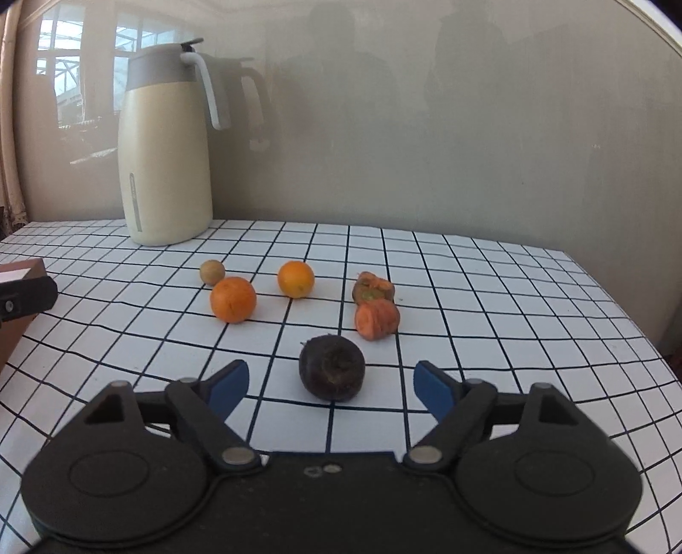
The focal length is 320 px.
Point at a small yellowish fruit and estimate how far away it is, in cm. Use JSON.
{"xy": [212, 272], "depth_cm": 29.1}
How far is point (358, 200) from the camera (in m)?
0.464
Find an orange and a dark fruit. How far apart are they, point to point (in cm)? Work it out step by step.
Orange: pixel (233, 297), depth ≈ 24.1 cm
Dark fruit: pixel (330, 362), depth ≈ 18.7 cm
Offset in the image plane ≈ 8.5 cm
Depth offset = 24.1 - 18.7 = 5.4 cm
Straight-line distance = √(offset in the image plane² + depth offset²) = √(8.5² + 5.4²) = 10.1 cm
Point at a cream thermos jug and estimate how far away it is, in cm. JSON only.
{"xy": [164, 176], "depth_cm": 33.4}
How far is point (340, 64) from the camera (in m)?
0.362
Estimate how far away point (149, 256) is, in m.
0.352
